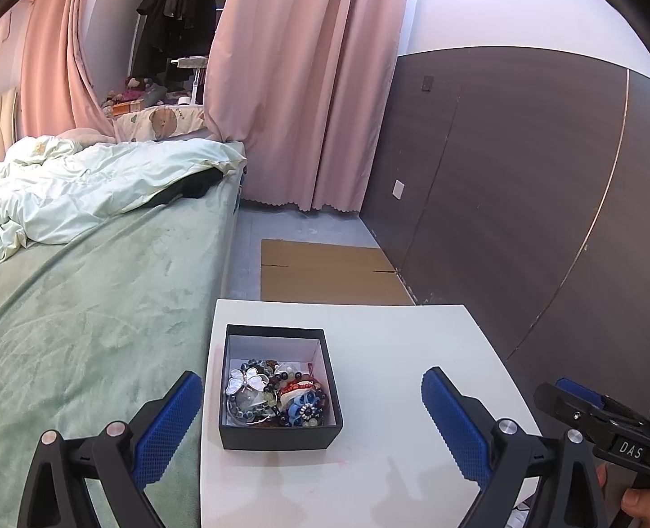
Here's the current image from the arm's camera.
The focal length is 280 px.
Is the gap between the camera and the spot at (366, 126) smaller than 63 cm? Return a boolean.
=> false
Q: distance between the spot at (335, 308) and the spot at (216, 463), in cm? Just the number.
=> 28.1
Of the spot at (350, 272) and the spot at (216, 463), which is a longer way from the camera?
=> spot at (350, 272)
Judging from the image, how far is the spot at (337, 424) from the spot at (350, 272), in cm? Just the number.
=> 115.7
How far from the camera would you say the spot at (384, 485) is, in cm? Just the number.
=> 20.5
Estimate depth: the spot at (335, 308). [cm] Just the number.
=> 42.1
